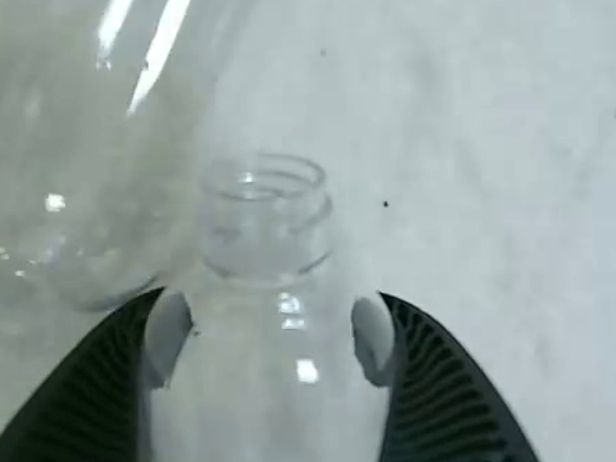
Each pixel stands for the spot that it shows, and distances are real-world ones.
Pixel (9, 196) and pixel (428, 418) sit about 4 in from each other.
Pixel (92, 443) and pixel (541, 111) sit about 4 in from each other.
Pixel (355, 11) and pixel (584, 231) sit about 3 in from each other.
In this image, the depth of pixel (428, 418) is roughly 4 in.
Along the camera's viewing axis, pixel (355, 11) is 5 in out.
Of pixel (92, 443) and pixel (584, 231), the shallower in depth is pixel (92, 443).
Pixel (9, 196) is at a depth of 5 in.
Along the camera's viewing axis, pixel (189, 128) is 5 in out.
